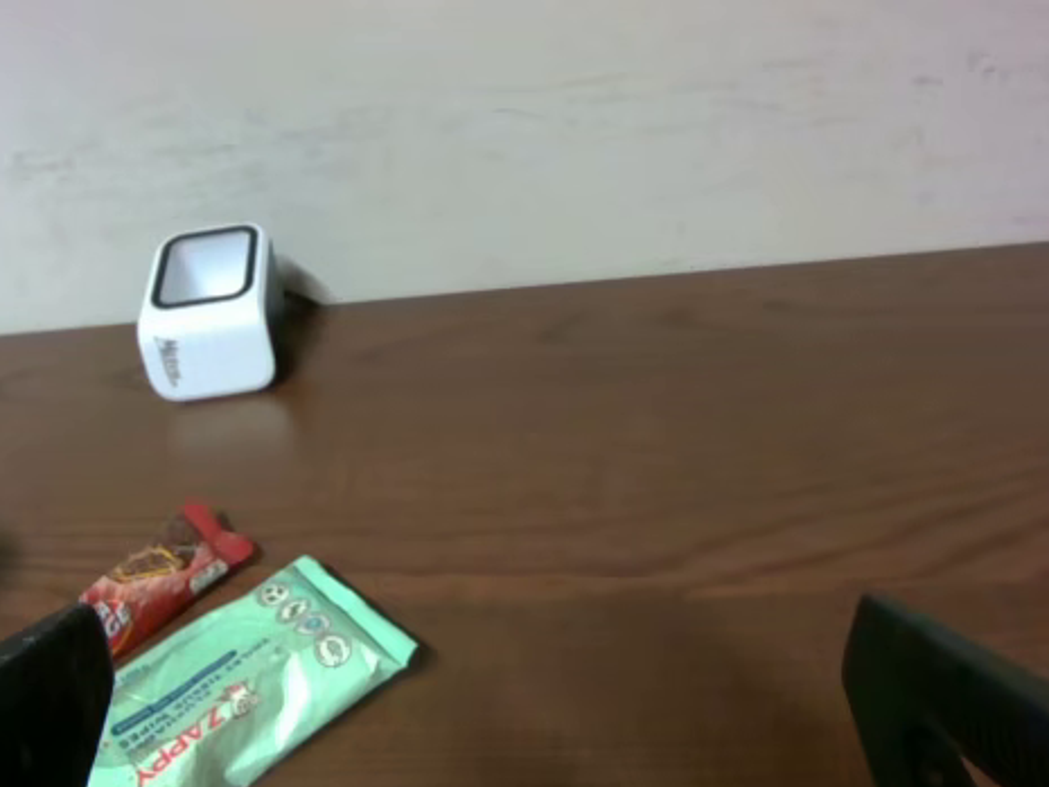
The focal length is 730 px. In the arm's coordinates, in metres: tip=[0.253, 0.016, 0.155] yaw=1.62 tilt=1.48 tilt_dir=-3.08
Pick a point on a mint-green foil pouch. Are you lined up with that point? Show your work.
Mint-green foil pouch: at (251, 691)
Spot straight below the gripper: below the image
Error right in the image ≈ -0.100 m
Error up in the image ≈ 0.115 m
Image right, in the arm's axes = (cos(yaw), sin(yaw)) = (cos(1.62), sin(1.62)) = (-0.049, 0.999)
Image up, in the arm's axes = (-sin(yaw), cos(yaw)) = (-0.999, -0.049)
Move = error right · image right + error up · image up = -0.100 · (-0.049, 0.999) + 0.115 · (-0.999, -0.049) = (-0.110, -0.106) m
Target = tip + move = (0.253, 0.016) + (-0.110, -0.106) = (0.143, -0.090) m
Distance to move = √((-0.110)² + (-0.106)²) = 0.153 m
Lined up (within 0.02 m)? 0.153 ≥ 0.02, so no
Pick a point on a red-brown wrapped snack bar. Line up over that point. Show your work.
Red-brown wrapped snack bar: at (163, 573)
Spot straight below the gripper: below the image
Error right in the image ≈ -0.160 m
Error up in the image ≈ 0.184 m
Image right, in the arm's axes = (cos(yaw), sin(yaw)) = (cos(1.62), sin(1.62)) = (-0.049, 0.999)
Image up, in the arm's axes = (-sin(yaw), cos(yaw)) = (-0.999, -0.049)
Move = error right · image right + error up · image up = -0.160 · (-0.049, 0.999) + 0.184 · (-0.999, -0.049) = (-0.176, -0.169) m
Target = tip + move = (0.253, 0.016) + (-0.176, -0.169) = (0.077, -0.153) m
Distance to move = √((-0.176)² + (-0.169)²) = 0.244 m
Lined up before the move (within 0.02 m)? 0.244 ≥ 0.02, so no
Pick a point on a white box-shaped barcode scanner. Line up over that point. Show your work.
White box-shaped barcode scanner: at (210, 310)
Spot straight below the gripper: below the image
Error right in the image ≈ -0.184 m
Error up in the image ≈ 0.383 m
Image right, in the arm's axes = (cos(yaw), sin(yaw)) = (cos(1.62), sin(1.62)) = (-0.049, 0.999)
Image up, in the arm's axes = (-sin(yaw), cos(yaw)) = (-0.999, -0.049)
Move = error right · image right + error up · image up = -0.184 · (-0.049, 0.999) + 0.383 · (-0.999, -0.049) = (-0.374, -0.203) m
Target = tip + move = (0.253, 0.016) + (-0.374, -0.203) = (-0.121, -0.187) m
Distance to move = √((-0.374)² + (-0.203)²) = 0.426 m
Lined up before the move (within 0.02 m)? 0.426 ≥ 0.02, so no
